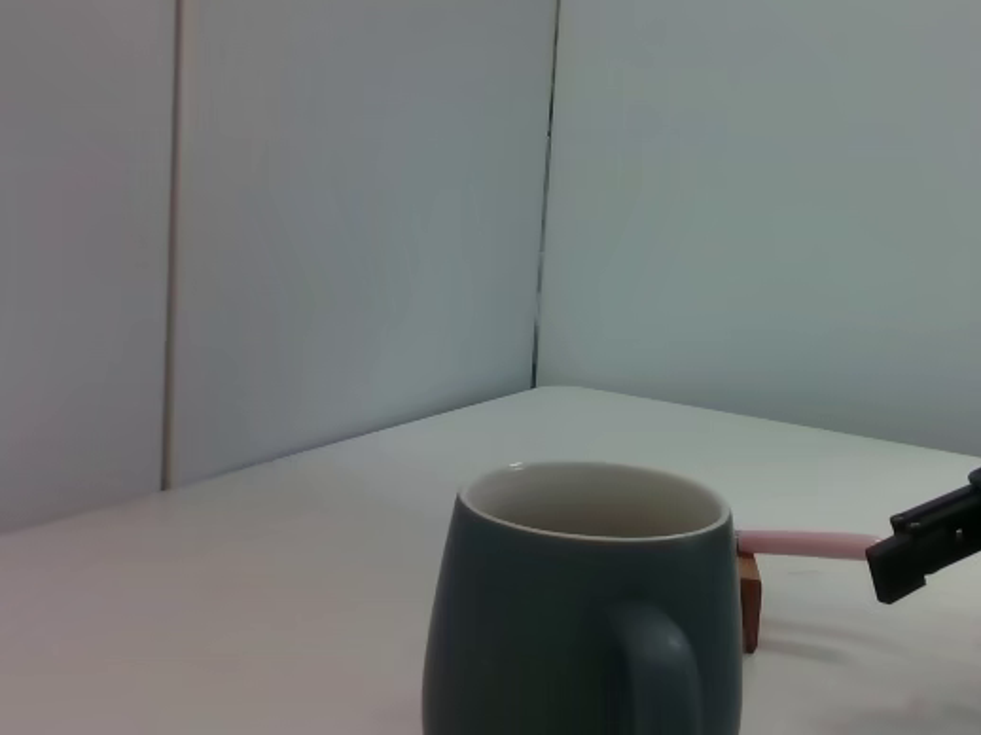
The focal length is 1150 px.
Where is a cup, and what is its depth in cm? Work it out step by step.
Pixel: (588, 620)
Edge pixels: (436, 598), (737, 598)
Size in the image = 737 - 436 = 301 px
Real size ≈ 7.7 cm
Distance = focal length × real size / size in the image = 1150 × 7.7 / 301 = 29.4 cm
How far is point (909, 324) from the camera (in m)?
0.818
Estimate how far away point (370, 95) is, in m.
0.706
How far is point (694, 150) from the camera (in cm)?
87.8
